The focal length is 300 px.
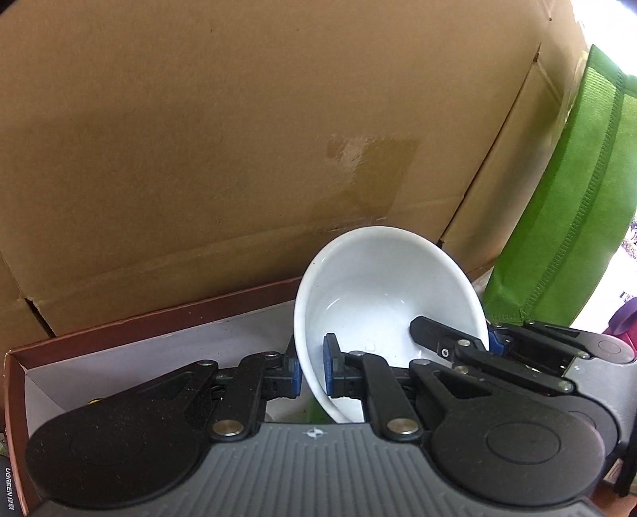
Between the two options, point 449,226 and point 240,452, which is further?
point 449,226

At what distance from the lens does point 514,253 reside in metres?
0.278

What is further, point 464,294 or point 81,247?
point 464,294

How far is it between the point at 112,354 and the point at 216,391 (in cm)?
8.4

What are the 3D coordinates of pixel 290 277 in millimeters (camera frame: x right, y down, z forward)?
(-15, 5, 181)

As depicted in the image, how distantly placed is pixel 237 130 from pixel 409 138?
103mm

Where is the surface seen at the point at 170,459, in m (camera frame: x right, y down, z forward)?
(-0.028, 0.037, 0.044)

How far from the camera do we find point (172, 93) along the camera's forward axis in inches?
2.78

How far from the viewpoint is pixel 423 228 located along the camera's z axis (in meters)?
0.254

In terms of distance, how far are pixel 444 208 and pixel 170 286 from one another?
0.237m

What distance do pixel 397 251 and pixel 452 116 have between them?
9.7 cm

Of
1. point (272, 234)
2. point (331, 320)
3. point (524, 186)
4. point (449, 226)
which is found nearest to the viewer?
point (272, 234)

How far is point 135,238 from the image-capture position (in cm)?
9.9

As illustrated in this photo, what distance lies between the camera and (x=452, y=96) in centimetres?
14.2

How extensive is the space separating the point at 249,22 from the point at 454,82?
0.128 meters

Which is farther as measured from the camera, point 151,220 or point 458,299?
point 458,299

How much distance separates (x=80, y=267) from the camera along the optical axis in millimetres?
89

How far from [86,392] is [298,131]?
6.92 inches

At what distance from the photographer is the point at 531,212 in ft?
0.826

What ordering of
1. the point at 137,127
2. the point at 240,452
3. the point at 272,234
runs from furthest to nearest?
the point at 272,234, the point at 137,127, the point at 240,452

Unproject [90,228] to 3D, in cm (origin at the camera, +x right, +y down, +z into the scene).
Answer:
(-8.1, -1.5, 8.3)

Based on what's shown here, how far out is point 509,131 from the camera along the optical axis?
0.708 ft

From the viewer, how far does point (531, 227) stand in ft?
0.825
